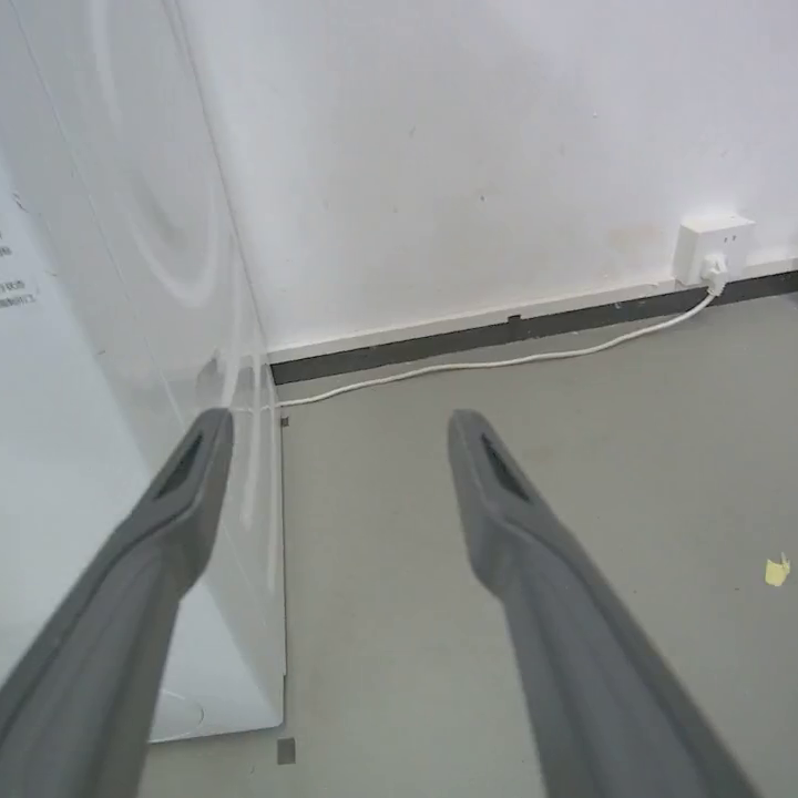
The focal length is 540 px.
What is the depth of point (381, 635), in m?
0.546
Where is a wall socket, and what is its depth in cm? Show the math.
Pixel: (718, 234)
Edges: (675, 249), (749, 249)
Span in the image = 749 - 675 = 74 px
Physical span ~ 11.0 cm
Depth = focal length * physical span / span in the image = 540 * 11.0 / 74 = 80.3 cm
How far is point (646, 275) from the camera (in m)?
0.824
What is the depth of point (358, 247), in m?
0.777
